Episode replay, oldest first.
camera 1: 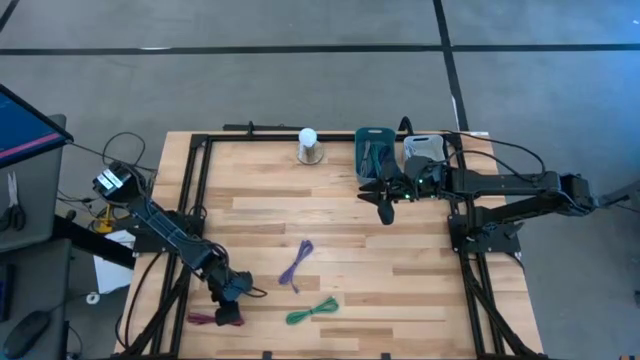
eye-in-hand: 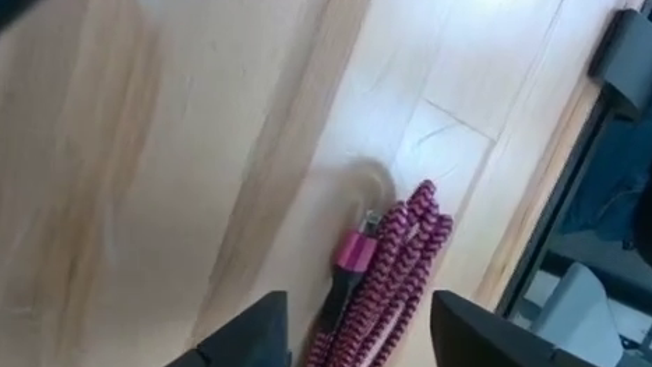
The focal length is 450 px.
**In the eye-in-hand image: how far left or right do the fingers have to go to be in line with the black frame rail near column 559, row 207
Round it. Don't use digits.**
right by ten centimetres

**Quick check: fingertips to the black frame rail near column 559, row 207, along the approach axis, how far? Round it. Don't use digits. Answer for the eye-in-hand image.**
ten centimetres

